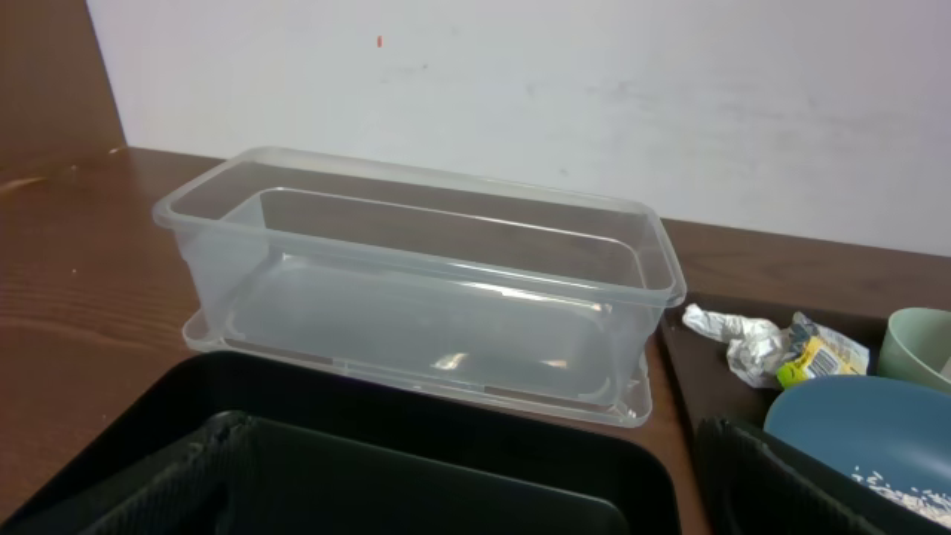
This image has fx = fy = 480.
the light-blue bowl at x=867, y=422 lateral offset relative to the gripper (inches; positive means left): -9.6
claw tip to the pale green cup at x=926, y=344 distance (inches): 17.4
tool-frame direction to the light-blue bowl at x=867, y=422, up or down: down
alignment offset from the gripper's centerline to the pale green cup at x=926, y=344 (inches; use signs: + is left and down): -13.6, 5.6
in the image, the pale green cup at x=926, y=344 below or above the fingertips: above
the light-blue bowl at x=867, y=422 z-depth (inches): 11.8
